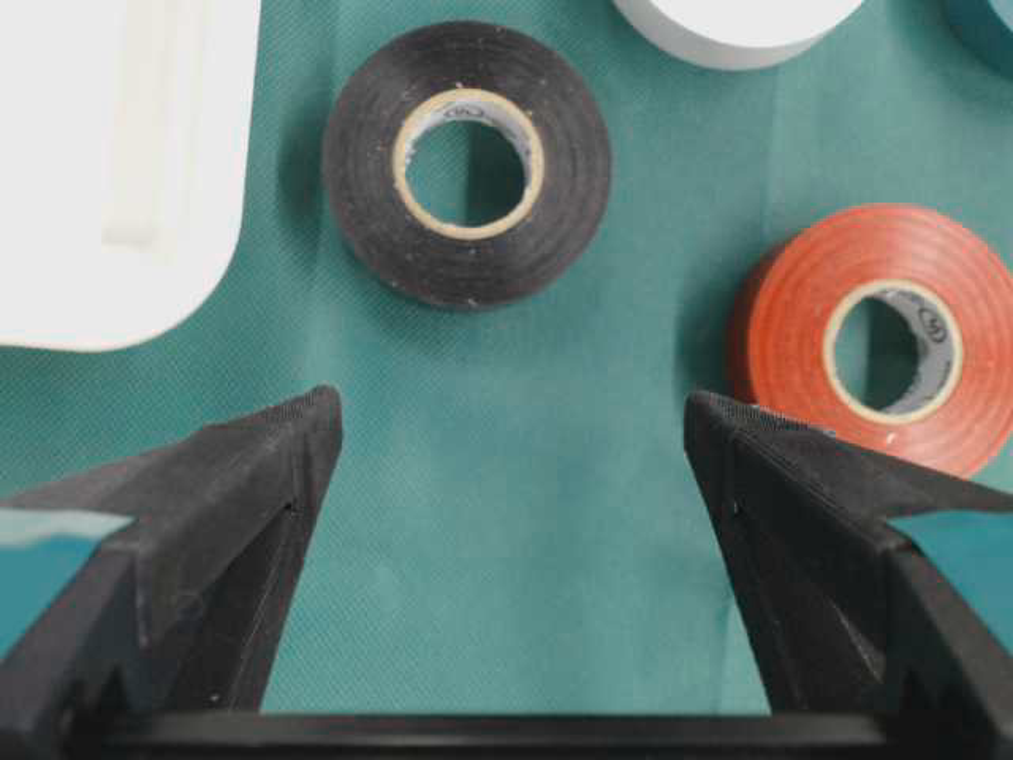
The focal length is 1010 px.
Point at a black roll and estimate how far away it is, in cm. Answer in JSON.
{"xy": [462, 70], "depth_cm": 24.4}
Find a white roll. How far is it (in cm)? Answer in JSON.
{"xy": [733, 35], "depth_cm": 25.1}
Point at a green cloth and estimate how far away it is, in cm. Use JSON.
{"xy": [515, 558], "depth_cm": 25.9}
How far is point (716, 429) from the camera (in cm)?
14.7
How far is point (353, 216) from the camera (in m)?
0.241
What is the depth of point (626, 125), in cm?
26.6
